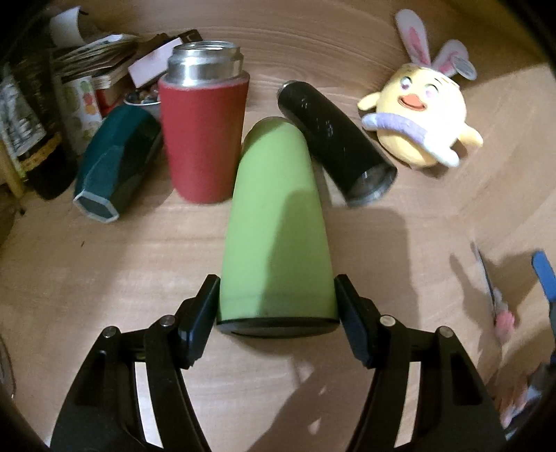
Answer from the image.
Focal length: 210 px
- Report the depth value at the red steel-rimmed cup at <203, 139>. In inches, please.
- Its depth is about 4.9 inches.
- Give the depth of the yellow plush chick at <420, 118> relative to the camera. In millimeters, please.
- 224 millimeters, roughly.
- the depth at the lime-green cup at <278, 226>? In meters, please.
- It's about 0.104 meters away.
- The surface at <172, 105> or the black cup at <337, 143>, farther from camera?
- The black cup at <337, 143>.
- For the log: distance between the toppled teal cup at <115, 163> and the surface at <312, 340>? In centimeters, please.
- Just about 19.6 centimeters.
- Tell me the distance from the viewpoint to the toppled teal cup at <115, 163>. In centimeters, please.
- About 12.2 centimeters from the camera.
